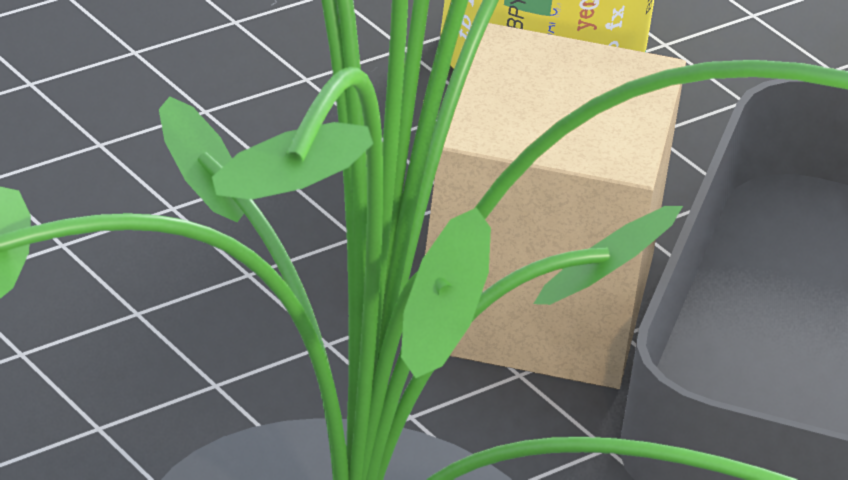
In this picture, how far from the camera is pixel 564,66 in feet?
4.2
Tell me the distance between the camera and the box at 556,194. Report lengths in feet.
4.0
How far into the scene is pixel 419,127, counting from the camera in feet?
3.1
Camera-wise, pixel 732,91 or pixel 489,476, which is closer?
pixel 489,476
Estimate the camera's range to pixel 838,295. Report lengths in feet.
4.3
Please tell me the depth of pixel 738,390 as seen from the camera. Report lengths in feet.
4.2
